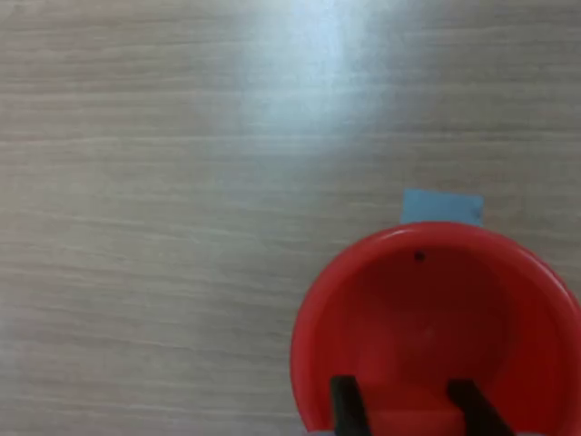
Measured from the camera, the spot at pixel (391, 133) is 24.9cm away.
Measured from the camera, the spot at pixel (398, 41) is 24.7cm away.
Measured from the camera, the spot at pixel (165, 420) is 27.7cm away.
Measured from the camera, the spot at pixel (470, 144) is 24.3cm away.
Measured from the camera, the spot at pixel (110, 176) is 27.5cm away.
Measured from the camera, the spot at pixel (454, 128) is 24.4cm away.
